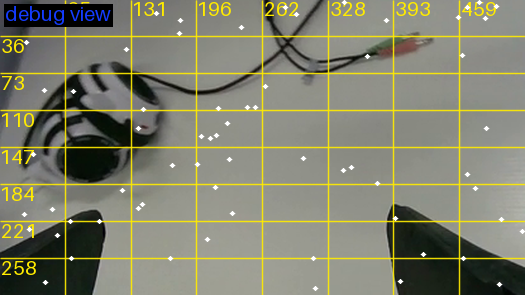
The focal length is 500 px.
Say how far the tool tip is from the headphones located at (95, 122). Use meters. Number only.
0.39
